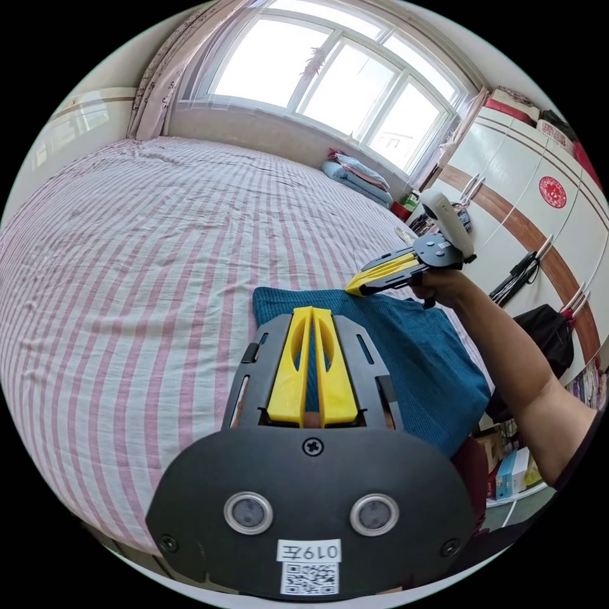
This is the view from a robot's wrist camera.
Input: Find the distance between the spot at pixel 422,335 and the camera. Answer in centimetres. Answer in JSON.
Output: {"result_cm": 48.7}
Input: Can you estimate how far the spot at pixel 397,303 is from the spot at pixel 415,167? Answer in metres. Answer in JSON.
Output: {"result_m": 3.724}
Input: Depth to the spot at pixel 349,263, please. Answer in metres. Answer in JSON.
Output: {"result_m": 0.591}
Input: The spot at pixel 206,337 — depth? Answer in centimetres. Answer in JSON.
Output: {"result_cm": 27.2}
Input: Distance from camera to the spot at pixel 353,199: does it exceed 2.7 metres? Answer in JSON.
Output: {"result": false}
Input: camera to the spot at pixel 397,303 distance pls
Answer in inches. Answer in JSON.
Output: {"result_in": 20.6}
